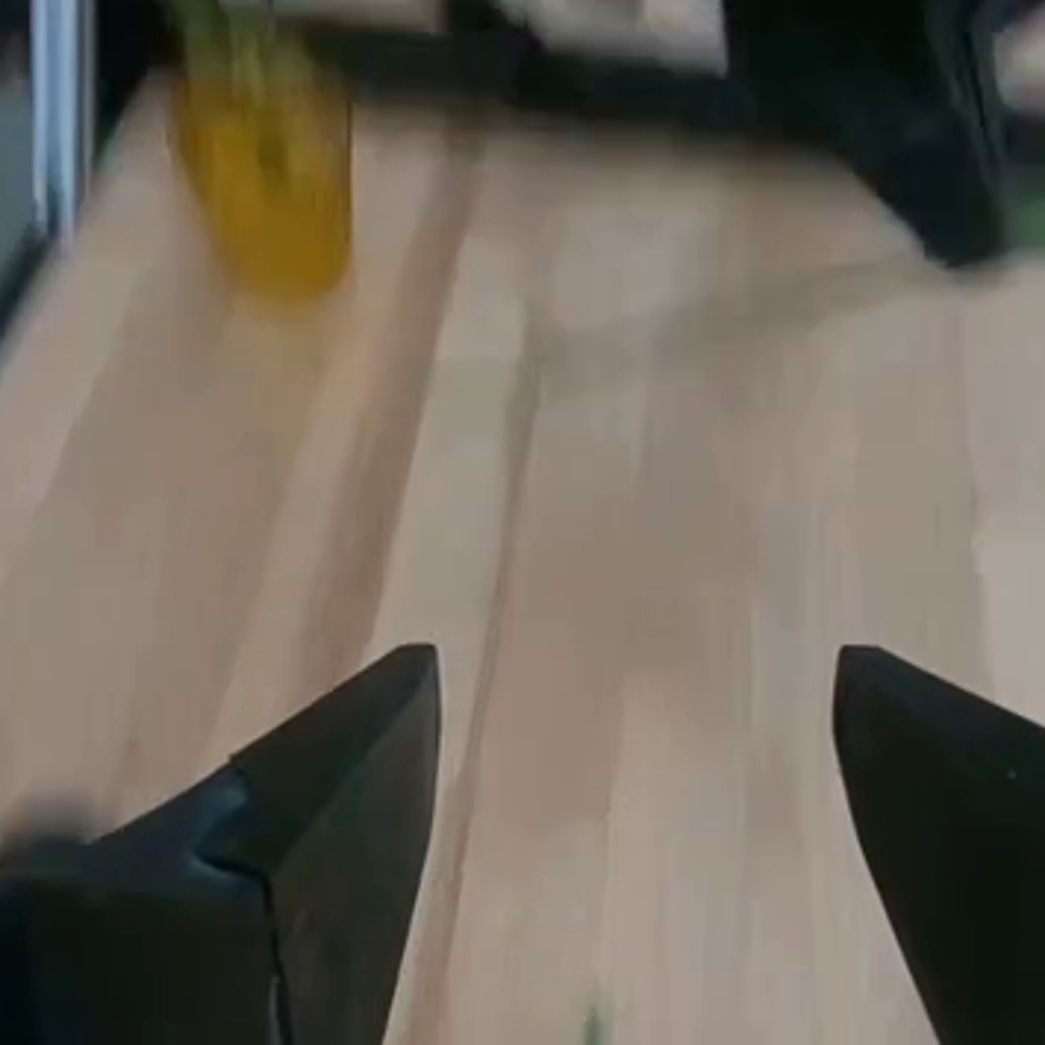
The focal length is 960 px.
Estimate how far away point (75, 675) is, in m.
0.336
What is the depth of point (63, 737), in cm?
32.5
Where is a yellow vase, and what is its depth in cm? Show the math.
Pixel: (263, 113)
Endpoints: (261, 45), (261, 292)
Size in pixels = 292 - 45 = 247 px
Real size ≈ 10.1 cm
Distance = focal length · real size / size in pixels = 960 · 10.1 / 247 = 39.3 cm
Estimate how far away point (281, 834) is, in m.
0.063
